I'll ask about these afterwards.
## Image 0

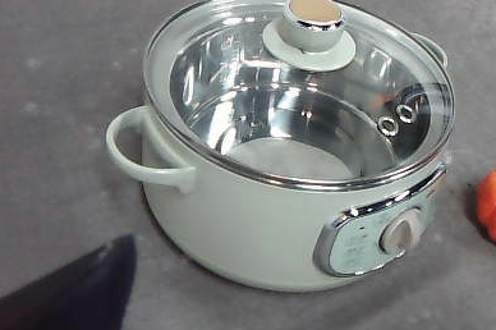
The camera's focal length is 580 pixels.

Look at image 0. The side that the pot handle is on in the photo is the left.
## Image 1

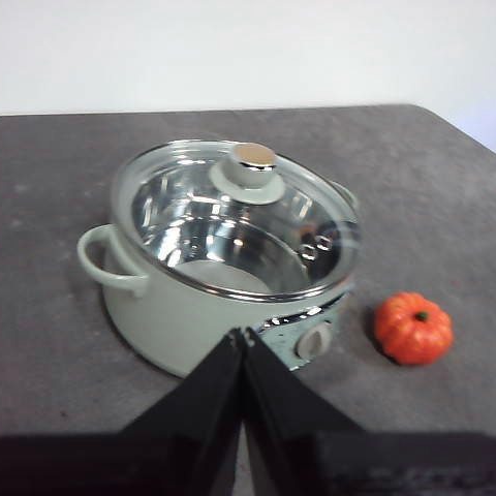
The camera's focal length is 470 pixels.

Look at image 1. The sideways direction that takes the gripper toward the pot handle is left.
